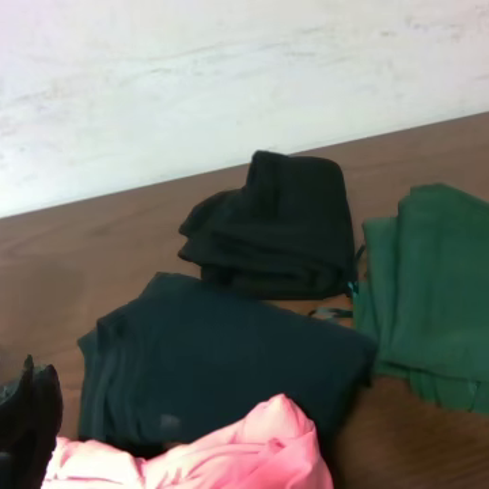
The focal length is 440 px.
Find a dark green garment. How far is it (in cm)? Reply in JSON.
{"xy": [467, 310], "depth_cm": 26.3}
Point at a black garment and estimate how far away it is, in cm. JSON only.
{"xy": [269, 245], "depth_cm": 34.3}
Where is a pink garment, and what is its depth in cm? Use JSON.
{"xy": [257, 454], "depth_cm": 20.6}
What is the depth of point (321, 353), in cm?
27.4
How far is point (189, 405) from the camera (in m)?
0.27
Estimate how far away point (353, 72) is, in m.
0.59
